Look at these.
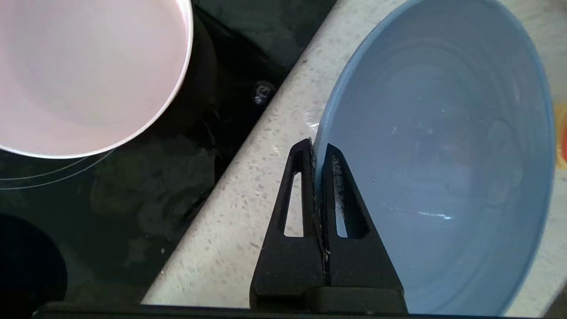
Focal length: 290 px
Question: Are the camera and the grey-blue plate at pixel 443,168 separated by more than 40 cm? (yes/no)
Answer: no

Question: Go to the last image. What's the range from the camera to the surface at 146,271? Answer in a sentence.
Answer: The surface at 146,271 has a depth from the camera of 20.5 cm.

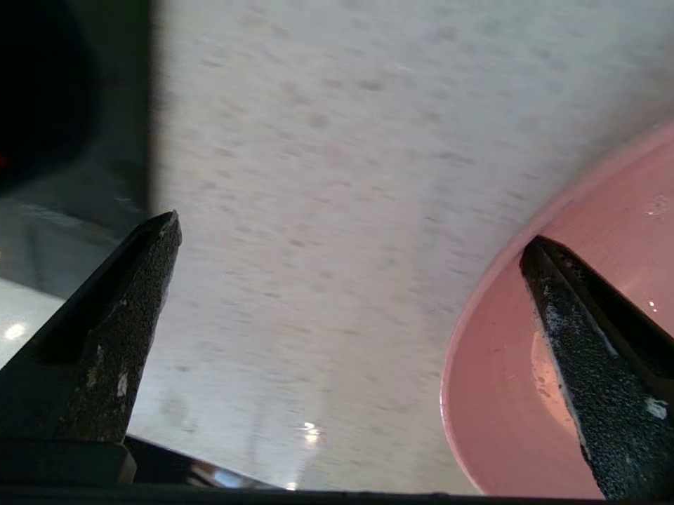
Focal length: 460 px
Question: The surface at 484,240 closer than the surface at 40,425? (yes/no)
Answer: no

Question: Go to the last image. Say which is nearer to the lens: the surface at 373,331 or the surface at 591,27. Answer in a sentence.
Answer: Of the two, the surface at 373,331 and the surface at 591,27, the one nearest the camera is the surface at 591,27.

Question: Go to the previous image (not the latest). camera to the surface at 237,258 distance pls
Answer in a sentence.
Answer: The scene depth at the surface at 237,258 is 21.8 cm.

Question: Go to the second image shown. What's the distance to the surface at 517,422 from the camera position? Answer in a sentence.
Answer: The distance between the lens and the surface at 517,422 is 17.8 cm.

